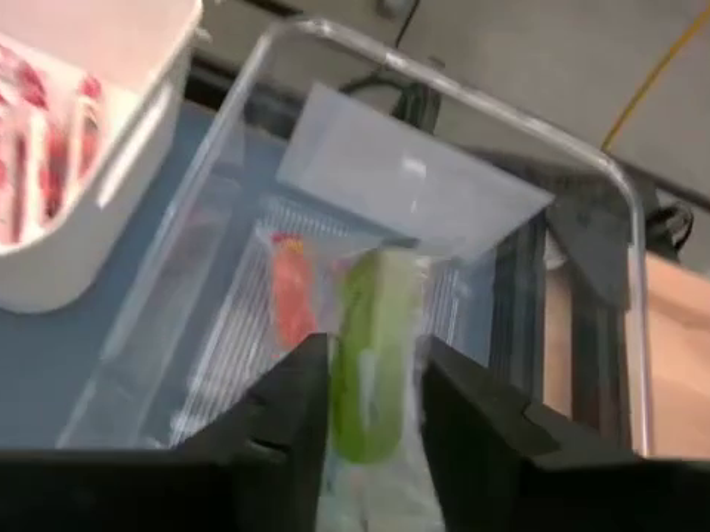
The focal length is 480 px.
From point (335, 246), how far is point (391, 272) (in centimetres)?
13.7

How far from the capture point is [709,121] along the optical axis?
6.921 ft

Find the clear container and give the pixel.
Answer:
[296,192]

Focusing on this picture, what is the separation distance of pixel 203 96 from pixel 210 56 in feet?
0.069

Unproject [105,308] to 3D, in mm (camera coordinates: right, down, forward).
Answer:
(-107, 18, 200)

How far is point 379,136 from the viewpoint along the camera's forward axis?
0.200 metres

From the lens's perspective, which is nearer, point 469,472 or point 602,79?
point 469,472

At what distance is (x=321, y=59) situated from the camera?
0.175m

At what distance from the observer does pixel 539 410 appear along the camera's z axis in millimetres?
72

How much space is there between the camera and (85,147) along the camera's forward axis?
0.687 ft

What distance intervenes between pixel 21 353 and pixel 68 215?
8.7 cm

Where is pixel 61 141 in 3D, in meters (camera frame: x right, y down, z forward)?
(-0.128, -0.054, 0.201)

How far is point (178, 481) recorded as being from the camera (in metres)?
0.034

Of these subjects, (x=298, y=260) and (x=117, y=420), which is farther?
(x=298, y=260)

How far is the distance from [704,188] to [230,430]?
2.313m

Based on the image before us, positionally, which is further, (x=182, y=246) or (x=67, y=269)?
(x=182, y=246)

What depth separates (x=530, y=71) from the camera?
1.789 metres

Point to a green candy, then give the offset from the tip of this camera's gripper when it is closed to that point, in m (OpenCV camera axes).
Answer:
(370, 368), offset (-0.002, 0.002, -0.010)

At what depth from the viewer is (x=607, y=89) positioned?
192.2 cm
